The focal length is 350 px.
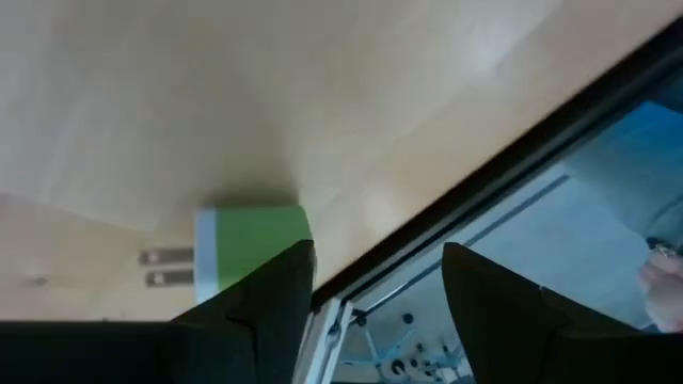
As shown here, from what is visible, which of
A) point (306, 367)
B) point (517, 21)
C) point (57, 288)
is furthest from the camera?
point (306, 367)

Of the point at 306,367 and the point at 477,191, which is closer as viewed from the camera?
the point at 477,191

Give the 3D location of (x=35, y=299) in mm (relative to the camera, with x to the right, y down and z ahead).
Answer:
(-117, 39, 129)

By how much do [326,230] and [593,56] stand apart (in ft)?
0.408

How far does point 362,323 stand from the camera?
0.681 ft

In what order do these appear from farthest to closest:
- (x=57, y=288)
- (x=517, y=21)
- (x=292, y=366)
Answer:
(x=57, y=288) > (x=517, y=21) > (x=292, y=366)

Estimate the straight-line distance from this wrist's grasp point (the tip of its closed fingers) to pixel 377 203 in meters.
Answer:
0.045

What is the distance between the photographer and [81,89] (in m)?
0.084

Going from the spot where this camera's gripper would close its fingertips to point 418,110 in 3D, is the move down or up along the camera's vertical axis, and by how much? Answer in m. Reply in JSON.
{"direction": "up", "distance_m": 0.049}

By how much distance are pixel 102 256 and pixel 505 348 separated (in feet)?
0.436

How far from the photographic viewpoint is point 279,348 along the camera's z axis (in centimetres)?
7.1

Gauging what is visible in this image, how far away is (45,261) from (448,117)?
0.151m

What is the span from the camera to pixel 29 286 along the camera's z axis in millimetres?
124

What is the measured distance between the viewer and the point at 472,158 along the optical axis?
149mm

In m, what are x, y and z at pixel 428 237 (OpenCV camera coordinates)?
(0.041, 0.021, 0.170)

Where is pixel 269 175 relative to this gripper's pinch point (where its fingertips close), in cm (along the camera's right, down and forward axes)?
(-3.6, -2.6, 1.2)

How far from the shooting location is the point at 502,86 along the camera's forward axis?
124 millimetres

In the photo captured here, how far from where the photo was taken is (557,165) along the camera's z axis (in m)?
0.155

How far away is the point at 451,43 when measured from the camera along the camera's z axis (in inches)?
4.16

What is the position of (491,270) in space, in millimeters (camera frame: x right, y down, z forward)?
(35, 18, 83)

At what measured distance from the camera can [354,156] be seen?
0.417 feet

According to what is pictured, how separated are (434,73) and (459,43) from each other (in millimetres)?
11

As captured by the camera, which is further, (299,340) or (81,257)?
(81,257)

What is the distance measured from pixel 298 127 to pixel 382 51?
34 mm

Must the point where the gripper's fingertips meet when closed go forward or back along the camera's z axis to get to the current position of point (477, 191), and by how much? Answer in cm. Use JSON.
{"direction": "forward", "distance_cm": 4.6}

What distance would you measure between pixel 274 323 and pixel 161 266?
0.092m

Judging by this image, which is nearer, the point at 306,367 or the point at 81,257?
the point at 81,257
